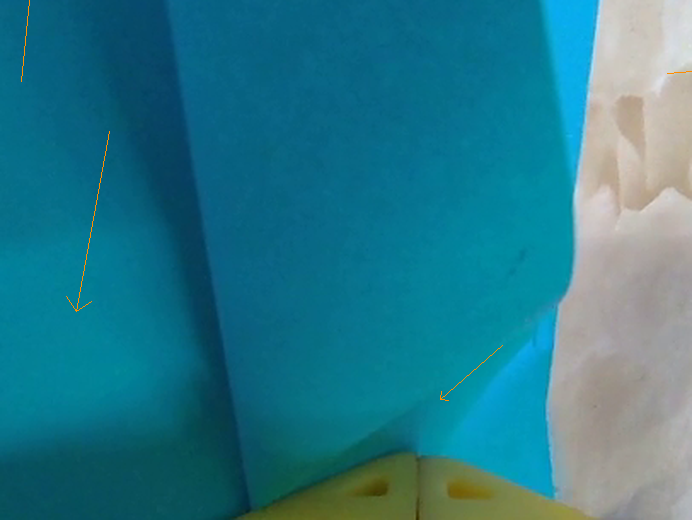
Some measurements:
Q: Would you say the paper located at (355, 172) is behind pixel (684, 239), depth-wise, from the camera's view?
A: Nope.
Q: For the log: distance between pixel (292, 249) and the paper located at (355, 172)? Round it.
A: Roughly 0.01 metres in a straight line.
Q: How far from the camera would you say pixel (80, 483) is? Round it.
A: I'd say 0.07 metres.
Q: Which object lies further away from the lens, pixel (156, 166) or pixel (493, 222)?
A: Looks like pixel (493, 222).
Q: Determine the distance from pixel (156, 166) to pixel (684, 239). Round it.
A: It comes to 0.12 metres.
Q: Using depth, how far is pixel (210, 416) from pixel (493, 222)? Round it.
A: About 0.04 metres.
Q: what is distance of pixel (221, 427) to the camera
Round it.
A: 0.07 metres or so.
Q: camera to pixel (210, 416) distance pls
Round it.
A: 0.07 metres.
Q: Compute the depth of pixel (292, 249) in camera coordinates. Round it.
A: Approximately 0.07 metres.
